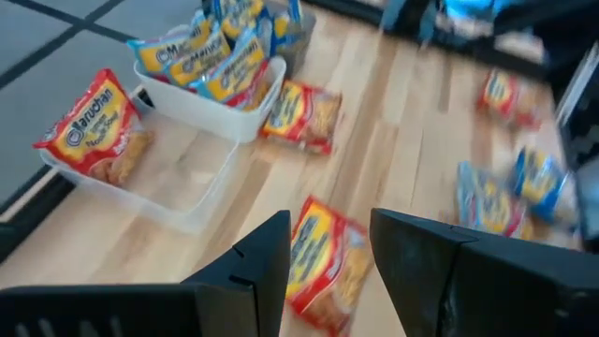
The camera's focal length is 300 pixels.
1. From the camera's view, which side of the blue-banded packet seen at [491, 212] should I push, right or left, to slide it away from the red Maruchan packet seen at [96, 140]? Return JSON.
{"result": "left"}
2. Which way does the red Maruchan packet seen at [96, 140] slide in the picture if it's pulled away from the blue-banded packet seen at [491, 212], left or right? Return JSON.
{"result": "left"}
